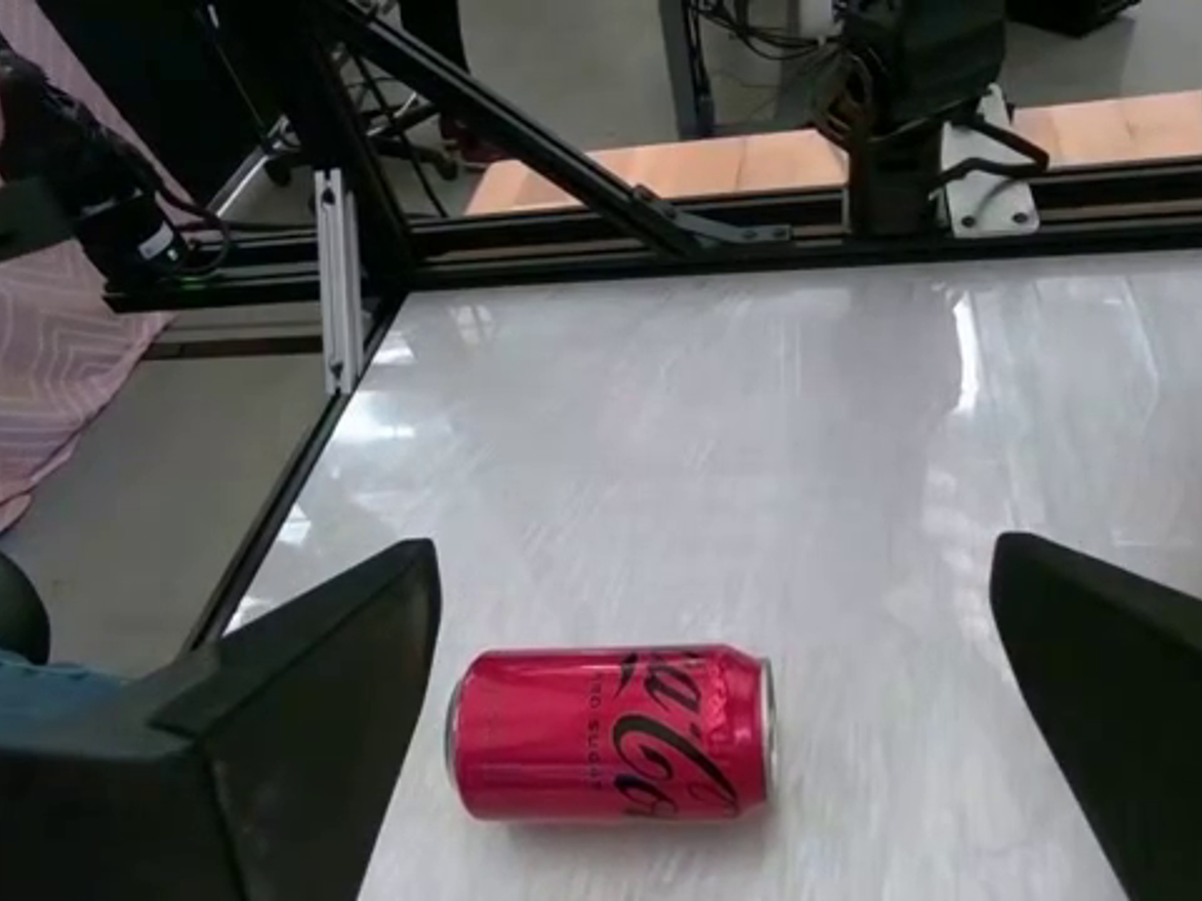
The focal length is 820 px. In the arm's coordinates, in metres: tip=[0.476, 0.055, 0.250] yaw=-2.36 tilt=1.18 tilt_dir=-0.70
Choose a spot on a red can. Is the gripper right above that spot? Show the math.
Red can: at (609, 734)
Going straight down, the gripper lands: below the picture
Offset right in the picture ≈ -0.058 m
Offset up in the picture ≈ 0.078 m
Picture right, in the arm's axes = (cos(yaw), sin(yaw)) = (cos(-2.36), sin(-2.36)) = (-0.710, -0.704)
Picture up, in the arm's axes = (-sin(yaw), cos(yaw)) = (0.704, -0.710)
Move = offset right · picture right + offset up · picture up = -0.058 · (-0.710, -0.704) + 0.078 · (0.704, -0.710) = (0.096, -0.015) m
New position = tip + move = (0.476, 0.055) + (0.096, -0.015) = (0.572, 0.040) m
Length of the move = √(0.096² + (-0.015)²) = 0.097 m
Lined up (within 0.02 m)? 0.097 ≥ 0.02, so no
